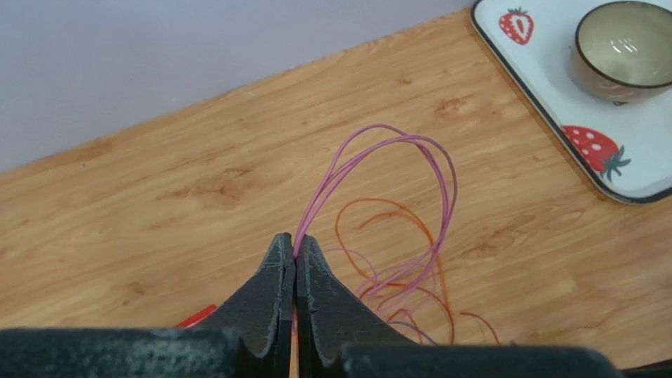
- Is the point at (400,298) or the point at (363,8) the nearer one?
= point at (400,298)
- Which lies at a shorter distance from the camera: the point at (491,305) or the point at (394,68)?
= point at (491,305)
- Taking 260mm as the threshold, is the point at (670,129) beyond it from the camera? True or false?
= true
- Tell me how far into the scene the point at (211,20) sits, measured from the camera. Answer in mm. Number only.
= 538
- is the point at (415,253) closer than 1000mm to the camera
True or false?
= true
